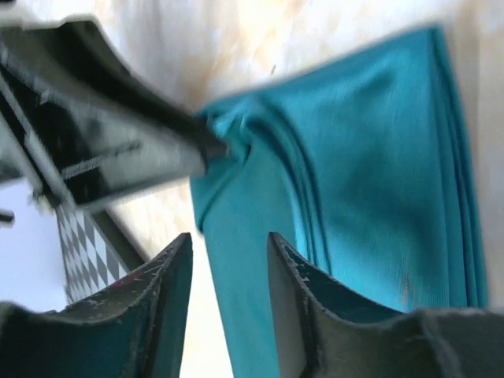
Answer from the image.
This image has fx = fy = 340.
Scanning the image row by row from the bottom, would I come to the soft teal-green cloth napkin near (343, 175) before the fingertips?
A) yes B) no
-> B) no
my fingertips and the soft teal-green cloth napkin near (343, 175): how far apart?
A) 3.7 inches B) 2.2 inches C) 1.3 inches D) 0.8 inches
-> B) 2.2 inches
